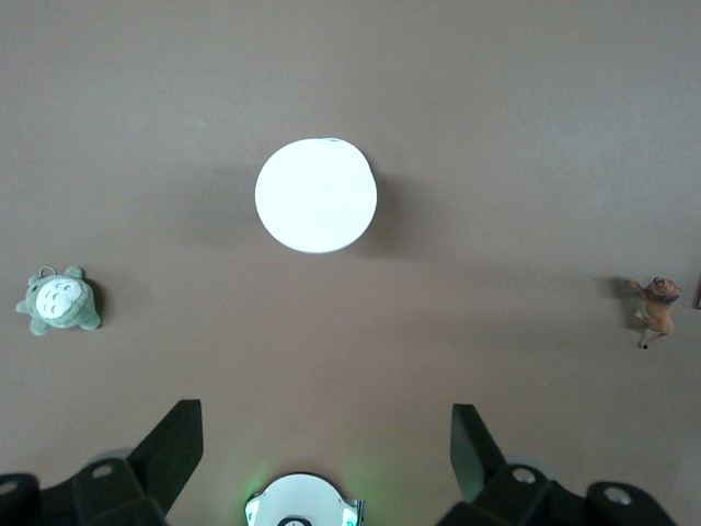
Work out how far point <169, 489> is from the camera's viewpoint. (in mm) about 125 millimetres
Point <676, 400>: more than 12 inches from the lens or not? yes
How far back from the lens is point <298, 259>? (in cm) about 64.2 centimetres
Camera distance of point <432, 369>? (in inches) about 26.4 inches
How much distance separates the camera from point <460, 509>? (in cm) about 8.6 centimetres
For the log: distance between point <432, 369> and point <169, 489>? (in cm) about 58.3 centimetres
